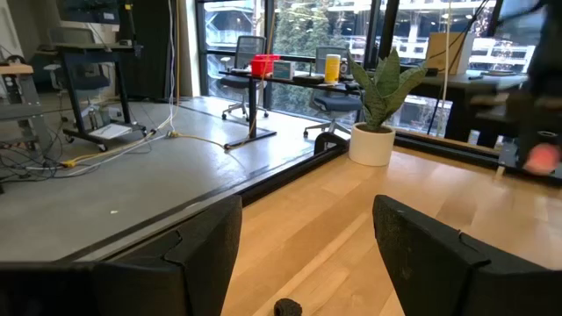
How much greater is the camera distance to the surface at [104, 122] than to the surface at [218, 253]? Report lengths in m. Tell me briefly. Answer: 3.05 m behind.
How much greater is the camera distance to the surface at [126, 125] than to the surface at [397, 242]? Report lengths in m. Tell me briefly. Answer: 3.01 m behind.
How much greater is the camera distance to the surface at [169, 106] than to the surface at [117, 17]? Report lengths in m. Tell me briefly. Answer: 1.69 m behind.
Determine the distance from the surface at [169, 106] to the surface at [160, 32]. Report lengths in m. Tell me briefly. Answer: approx 1.02 m
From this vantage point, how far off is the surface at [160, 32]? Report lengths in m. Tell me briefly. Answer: 3.84 m from the camera.
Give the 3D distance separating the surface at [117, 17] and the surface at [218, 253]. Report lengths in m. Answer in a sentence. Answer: That's roughly 3.12 m.
